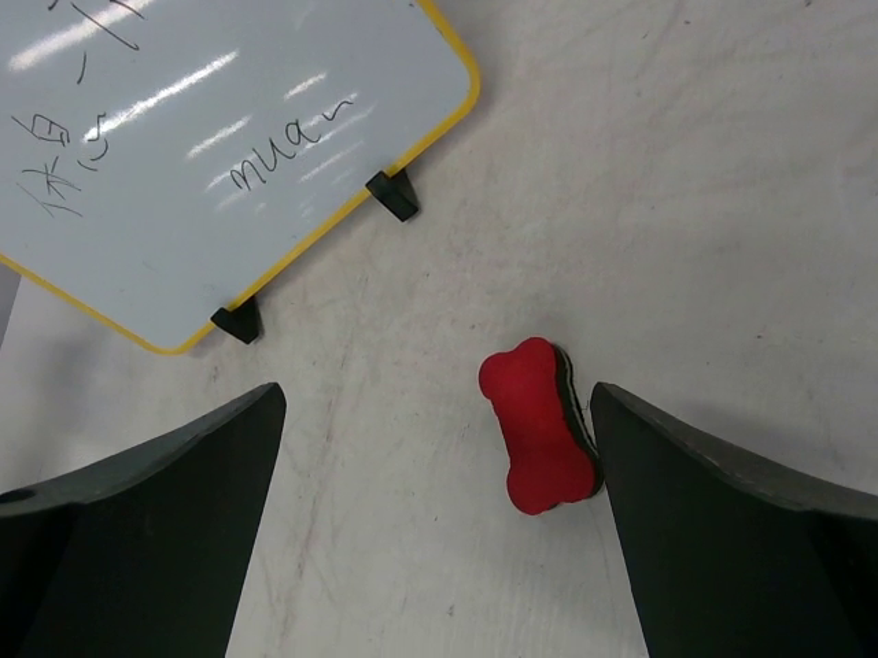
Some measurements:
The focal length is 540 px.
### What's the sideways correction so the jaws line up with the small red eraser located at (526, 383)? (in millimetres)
Right by 38 millimetres.

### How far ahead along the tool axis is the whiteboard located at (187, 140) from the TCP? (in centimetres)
Approx. 18.2 centimetres.

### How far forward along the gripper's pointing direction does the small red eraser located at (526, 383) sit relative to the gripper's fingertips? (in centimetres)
Approx. 4.8 centimetres.

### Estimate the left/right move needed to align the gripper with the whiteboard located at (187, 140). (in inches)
Left by 5.3 inches.

